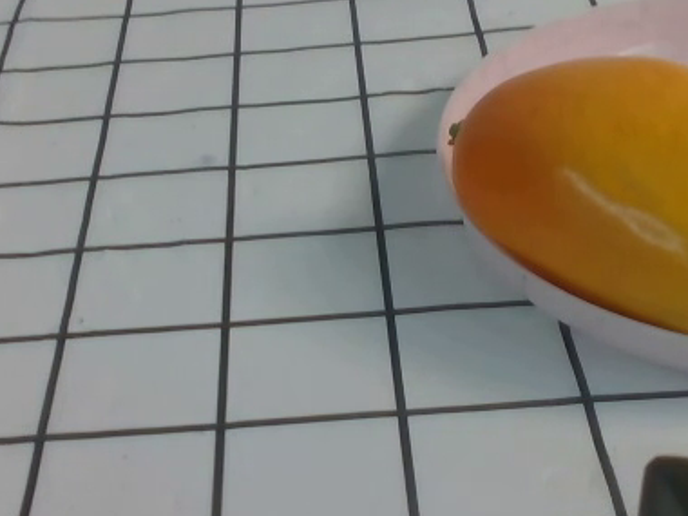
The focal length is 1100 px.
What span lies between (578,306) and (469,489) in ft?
0.187

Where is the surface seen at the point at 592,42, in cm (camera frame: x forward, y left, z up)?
(39.1, -8.6, 7.4)

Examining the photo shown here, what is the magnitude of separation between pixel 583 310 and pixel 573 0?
0.632 ft

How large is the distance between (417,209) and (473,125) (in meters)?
0.041

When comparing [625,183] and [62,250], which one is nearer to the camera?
[625,183]

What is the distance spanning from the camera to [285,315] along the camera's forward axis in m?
0.312

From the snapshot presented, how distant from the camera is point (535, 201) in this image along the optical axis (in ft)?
0.953

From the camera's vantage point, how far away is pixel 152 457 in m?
0.275

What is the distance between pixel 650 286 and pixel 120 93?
0.722 feet

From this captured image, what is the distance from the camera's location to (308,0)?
0.455m

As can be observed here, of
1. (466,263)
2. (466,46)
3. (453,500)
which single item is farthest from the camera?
(466,46)

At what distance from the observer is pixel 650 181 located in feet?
0.907

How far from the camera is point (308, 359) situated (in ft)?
0.978

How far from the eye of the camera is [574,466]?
10.42 inches

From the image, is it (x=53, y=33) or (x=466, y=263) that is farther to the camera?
(x=53, y=33)

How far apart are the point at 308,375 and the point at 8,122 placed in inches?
6.94

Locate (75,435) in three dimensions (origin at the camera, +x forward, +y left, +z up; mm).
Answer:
(282, 70, -46)

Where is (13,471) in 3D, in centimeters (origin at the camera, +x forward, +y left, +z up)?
(27.4, 8.4, -5.4)

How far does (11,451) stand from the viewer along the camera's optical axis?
279 millimetres

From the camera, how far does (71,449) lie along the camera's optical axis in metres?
0.278

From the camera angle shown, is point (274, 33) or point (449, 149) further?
point (274, 33)

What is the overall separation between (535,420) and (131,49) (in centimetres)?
24.0

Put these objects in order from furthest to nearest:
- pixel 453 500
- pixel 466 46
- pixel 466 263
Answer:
pixel 466 46
pixel 466 263
pixel 453 500
